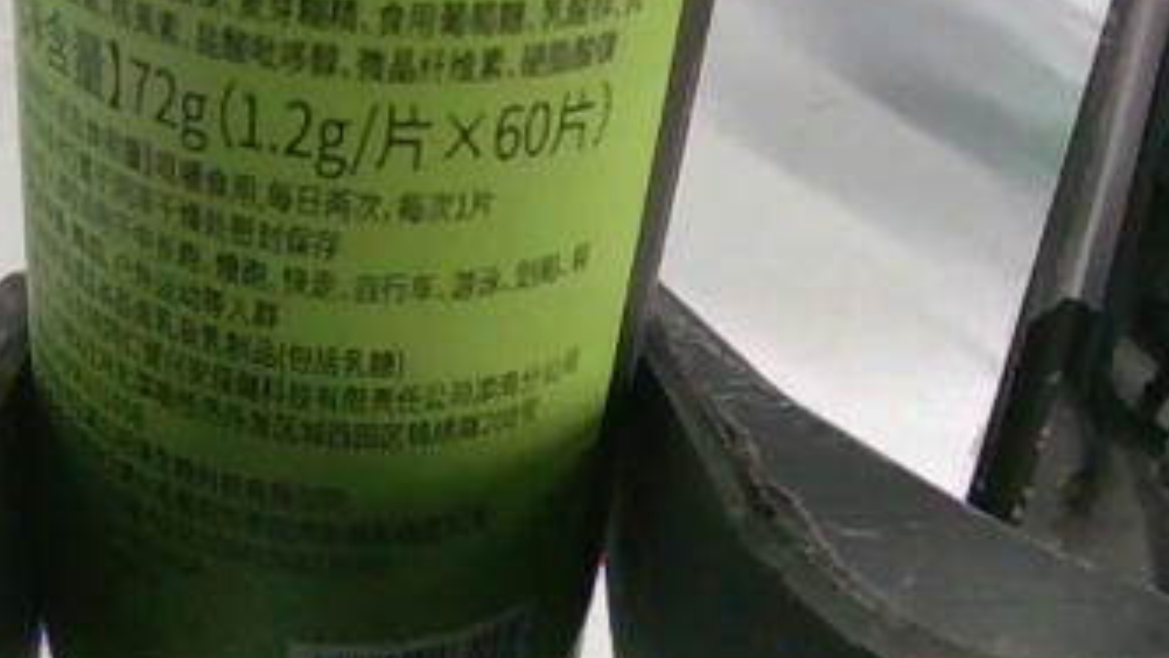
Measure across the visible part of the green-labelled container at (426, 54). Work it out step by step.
Actual size ≈ 4.6 cm
Endpoints: (20, 69), (702, 44)
Apparent size = √((702 − 20)² + (69 − 44)²) = 682 px
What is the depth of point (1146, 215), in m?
0.464
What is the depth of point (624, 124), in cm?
9.7
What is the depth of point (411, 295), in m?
0.096
